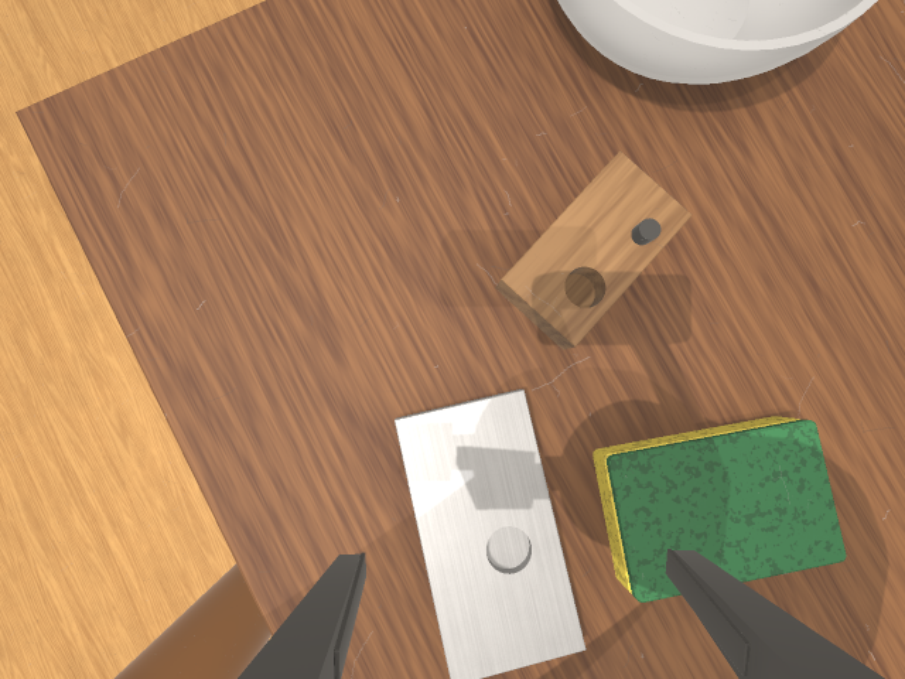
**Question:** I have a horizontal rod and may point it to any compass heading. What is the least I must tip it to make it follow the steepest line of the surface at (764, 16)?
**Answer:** around 42°

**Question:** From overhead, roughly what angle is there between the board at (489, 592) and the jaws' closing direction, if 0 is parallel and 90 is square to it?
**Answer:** around 77°

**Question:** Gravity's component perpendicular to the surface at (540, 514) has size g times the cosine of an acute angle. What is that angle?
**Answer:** around 0°

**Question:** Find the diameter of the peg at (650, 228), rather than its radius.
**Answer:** around 11 mm

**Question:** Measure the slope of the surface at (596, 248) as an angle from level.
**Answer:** around 0°

